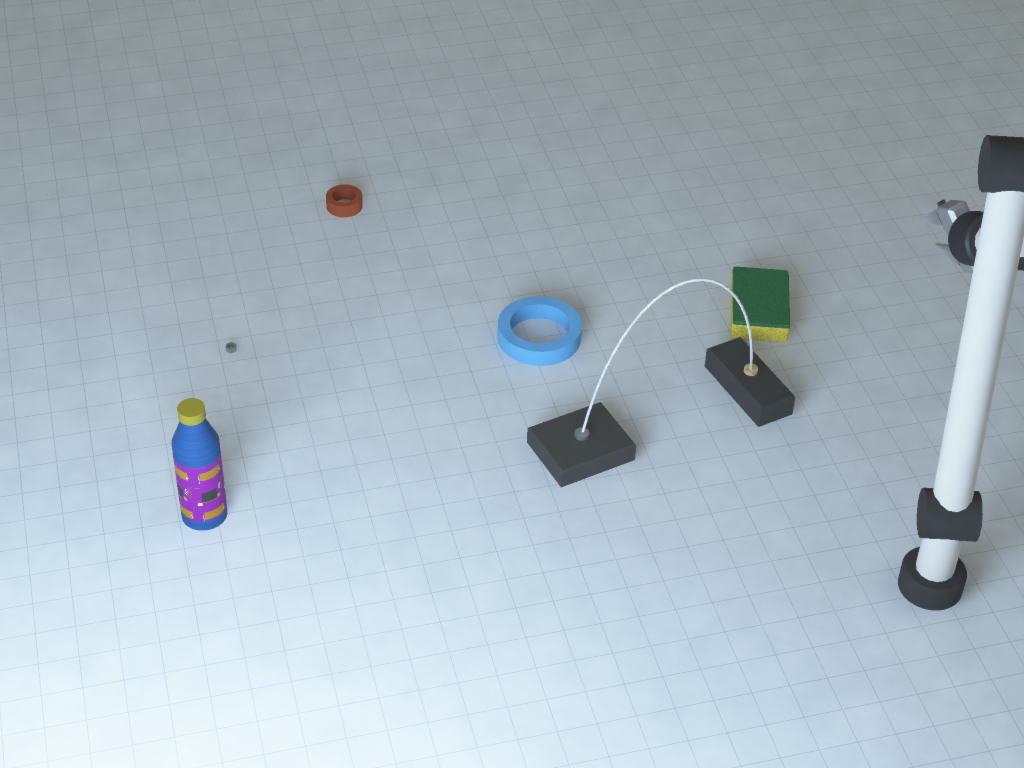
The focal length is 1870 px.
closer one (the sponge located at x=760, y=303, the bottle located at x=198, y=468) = the bottle
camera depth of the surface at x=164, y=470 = 2.21 m
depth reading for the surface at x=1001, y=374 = 2.37 m
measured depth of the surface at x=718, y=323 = 2.42 m
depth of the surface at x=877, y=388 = 2.34 m
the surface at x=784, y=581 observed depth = 2.10 m
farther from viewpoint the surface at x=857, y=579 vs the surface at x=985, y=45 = the surface at x=985, y=45
